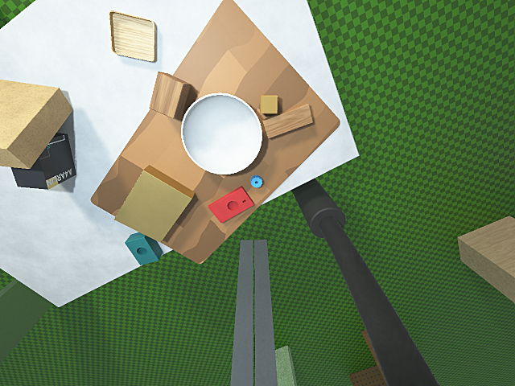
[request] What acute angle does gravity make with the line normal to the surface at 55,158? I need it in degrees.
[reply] 90°
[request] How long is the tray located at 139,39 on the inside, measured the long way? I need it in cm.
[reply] 6.6 centimetres
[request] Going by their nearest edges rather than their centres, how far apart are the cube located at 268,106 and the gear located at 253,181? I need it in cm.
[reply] 13.3 centimetres
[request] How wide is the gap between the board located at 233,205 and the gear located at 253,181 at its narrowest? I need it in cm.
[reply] 2.2 centimetres
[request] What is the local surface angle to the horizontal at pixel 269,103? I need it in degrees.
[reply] 0°
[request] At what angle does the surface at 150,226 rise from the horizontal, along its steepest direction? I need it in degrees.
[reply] 0°
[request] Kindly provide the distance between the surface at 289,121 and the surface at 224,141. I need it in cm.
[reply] 13.6 centimetres
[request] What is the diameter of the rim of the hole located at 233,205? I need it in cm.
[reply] 2.6 centimetres
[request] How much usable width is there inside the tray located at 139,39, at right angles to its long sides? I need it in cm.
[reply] 5.7 centimetres
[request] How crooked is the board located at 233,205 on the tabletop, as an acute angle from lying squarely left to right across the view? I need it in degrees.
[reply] 31°
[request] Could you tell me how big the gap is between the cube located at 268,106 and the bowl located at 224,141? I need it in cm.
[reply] 1.1 centimetres
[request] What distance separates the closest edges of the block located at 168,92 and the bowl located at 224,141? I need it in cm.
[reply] 1.1 centimetres
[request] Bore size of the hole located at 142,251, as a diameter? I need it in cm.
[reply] 2.5 centimetres
